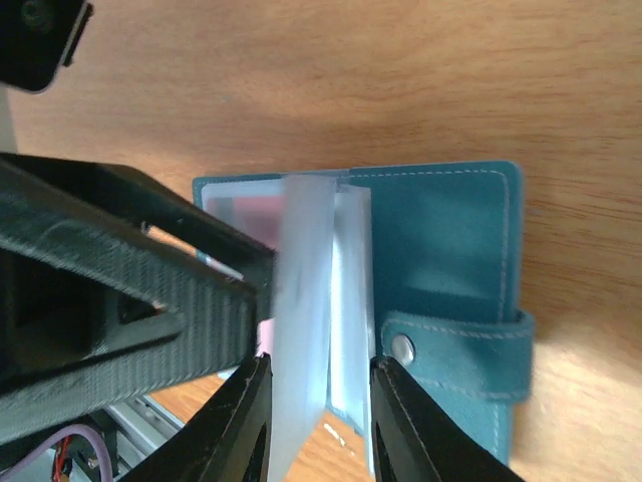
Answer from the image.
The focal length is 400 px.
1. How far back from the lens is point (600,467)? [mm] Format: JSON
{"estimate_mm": 115}
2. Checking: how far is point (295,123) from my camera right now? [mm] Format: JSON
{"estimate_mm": 166}
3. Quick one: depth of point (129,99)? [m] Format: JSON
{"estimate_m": 0.242}
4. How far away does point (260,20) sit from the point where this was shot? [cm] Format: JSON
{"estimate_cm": 17.0}
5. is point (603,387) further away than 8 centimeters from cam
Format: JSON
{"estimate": true}
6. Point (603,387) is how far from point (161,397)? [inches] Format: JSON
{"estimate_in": 10.1}
